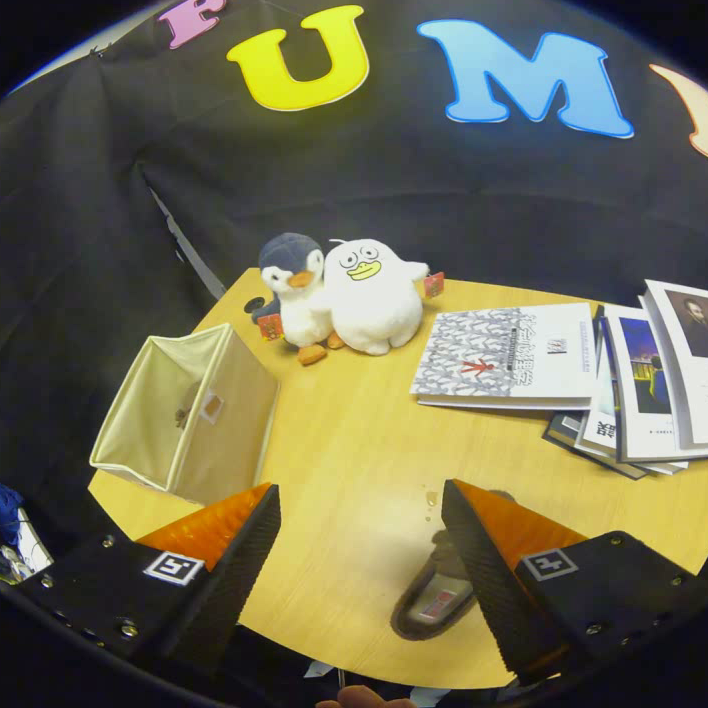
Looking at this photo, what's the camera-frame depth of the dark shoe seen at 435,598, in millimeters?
About 266 millimeters.
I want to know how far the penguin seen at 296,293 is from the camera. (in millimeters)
About 485 millimeters.
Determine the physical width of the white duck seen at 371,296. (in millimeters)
About 156 millimeters.
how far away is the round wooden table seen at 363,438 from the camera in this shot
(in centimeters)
About 45.9 centimeters.
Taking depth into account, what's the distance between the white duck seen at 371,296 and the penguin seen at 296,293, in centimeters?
About 11.6 centimeters.
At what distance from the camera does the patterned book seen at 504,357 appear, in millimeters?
About 407 millimeters.
